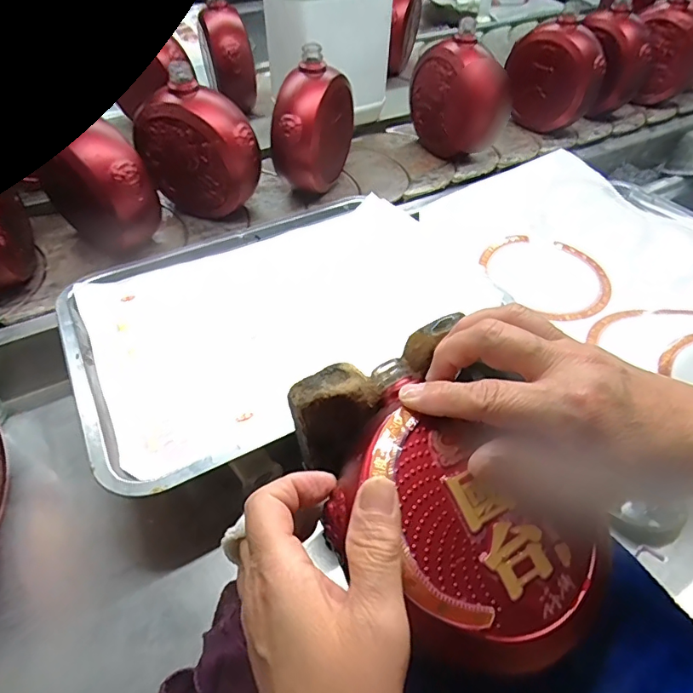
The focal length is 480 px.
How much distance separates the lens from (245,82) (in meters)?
0.724

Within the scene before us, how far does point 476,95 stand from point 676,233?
302 millimetres

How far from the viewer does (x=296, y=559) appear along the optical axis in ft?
0.661

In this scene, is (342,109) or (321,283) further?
(342,109)

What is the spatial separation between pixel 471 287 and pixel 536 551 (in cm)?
36.4

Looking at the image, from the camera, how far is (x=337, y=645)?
0.175 meters

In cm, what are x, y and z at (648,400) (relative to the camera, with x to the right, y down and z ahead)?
(13.5, 2.4, 21.5)

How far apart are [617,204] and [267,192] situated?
0.466 m

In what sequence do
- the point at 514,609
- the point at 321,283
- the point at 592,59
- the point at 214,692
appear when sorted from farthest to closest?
the point at 592,59 → the point at 321,283 → the point at 214,692 → the point at 514,609

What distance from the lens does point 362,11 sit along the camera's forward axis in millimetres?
619

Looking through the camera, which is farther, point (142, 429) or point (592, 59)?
point (592, 59)

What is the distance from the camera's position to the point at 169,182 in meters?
0.558

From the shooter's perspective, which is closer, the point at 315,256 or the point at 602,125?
the point at 315,256

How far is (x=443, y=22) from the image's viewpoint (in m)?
1.235

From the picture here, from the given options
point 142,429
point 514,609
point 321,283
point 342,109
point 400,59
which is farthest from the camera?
point 400,59

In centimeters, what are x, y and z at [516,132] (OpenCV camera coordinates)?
(26.4, -33.3, 74.9)

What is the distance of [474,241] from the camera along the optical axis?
56.4cm

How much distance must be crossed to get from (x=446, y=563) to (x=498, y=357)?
0.099 meters

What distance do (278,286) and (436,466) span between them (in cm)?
30.2

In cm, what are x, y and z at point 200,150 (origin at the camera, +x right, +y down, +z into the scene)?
(-15.4, -20.8, 51.0)

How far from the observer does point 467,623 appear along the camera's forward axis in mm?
204

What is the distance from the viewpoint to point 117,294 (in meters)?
0.444
